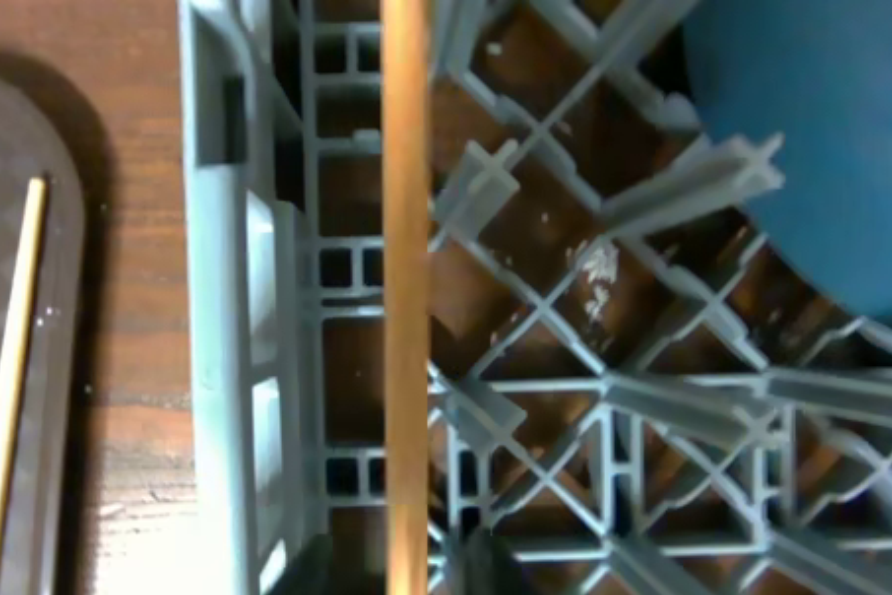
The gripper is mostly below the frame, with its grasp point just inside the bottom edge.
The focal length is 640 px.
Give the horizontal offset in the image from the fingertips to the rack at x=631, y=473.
7.8 centimetres to the right

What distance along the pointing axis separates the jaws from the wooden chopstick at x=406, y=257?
1.1 centimetres

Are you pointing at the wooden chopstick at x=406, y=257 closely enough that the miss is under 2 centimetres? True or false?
False

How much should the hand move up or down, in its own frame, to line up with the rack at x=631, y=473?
5.1 centimetres down

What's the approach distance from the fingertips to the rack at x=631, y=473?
10.1 centimetres

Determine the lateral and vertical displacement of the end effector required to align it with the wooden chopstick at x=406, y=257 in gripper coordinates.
0.2 centimetres to the right, 4.7 centimetres up

